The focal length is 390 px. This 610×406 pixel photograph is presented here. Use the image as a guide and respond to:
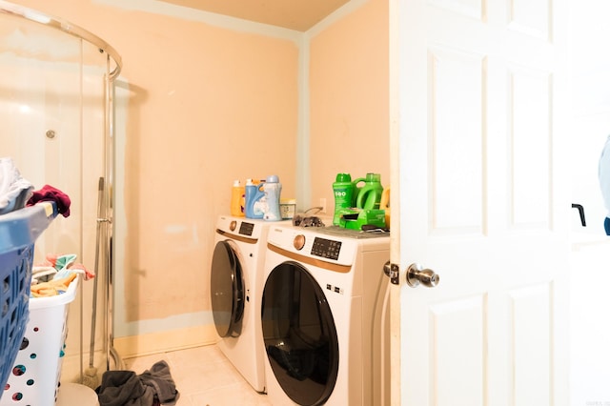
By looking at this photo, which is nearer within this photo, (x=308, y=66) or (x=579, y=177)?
(x=308, y=66)

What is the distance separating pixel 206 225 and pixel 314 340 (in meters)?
1.51

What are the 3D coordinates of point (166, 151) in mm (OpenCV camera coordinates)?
(-947, -355, 2658)

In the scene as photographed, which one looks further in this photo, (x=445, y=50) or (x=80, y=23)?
(x=80, y=23)

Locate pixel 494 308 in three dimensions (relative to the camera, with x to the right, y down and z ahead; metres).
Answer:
(0.60, 0.34, 1.24)

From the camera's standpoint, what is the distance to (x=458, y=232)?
1164 mm

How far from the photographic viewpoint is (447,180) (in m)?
1.13

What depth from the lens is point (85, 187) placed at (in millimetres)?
1986

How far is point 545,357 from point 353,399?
69 cm

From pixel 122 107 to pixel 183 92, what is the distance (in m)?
0.41

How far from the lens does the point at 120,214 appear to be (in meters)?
2.54

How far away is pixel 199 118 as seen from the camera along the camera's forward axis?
2.75 meters

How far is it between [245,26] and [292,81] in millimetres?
527

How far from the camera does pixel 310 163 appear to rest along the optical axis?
3.12 m

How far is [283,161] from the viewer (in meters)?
3.07

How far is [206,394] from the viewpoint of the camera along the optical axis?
2.07 metres

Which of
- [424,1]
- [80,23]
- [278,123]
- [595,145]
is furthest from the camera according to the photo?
[595,145]

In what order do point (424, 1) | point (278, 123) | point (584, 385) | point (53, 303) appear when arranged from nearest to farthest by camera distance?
point (424, 1), point (53, 303), point (584, 385), point (278, 123)

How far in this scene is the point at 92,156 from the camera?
2.04 meters

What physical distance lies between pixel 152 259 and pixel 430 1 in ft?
7.45

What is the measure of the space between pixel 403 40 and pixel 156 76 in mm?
2069

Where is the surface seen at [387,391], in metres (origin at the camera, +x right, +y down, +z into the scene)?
(0.31, 0.70, 1.45)

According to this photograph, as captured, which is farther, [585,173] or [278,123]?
[585,173]
